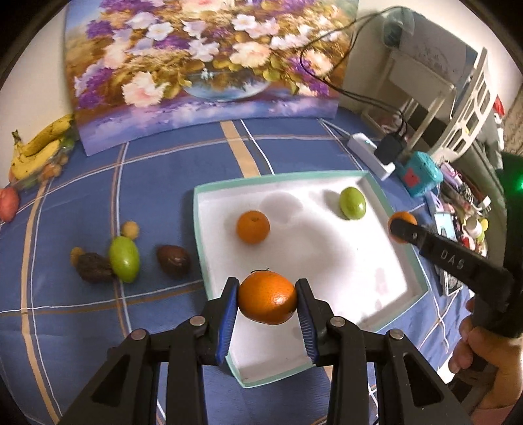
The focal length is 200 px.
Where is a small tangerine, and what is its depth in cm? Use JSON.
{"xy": [253, 227], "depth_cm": 21.6}
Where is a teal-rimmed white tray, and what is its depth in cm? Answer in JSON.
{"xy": [405, 258], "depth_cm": 26.1}
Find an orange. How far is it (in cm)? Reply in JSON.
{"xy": [267, 297], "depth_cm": 9.6}
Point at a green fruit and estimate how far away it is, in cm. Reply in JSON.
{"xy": [352, 202], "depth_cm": 26.1}
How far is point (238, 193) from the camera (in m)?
0.263
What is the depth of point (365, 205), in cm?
26.4
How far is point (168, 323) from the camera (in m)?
0.180
